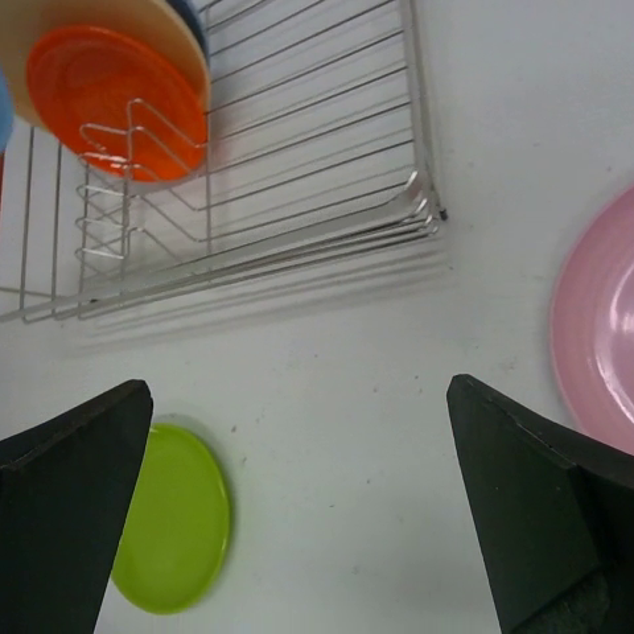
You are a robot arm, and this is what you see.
Would a 200 mm forward shift leave the gripper's fingertips beyond the beige plate seen at (13, 25)?
no
Which side of the orange plate seen at (86, 71) are the gripper jaws on in the image, right or left?
right
Assuming the camera doesn't move, which way should the beige plate seen at (13, 25) be pushed sideways so it sits in the horizontal centre of the image?
right
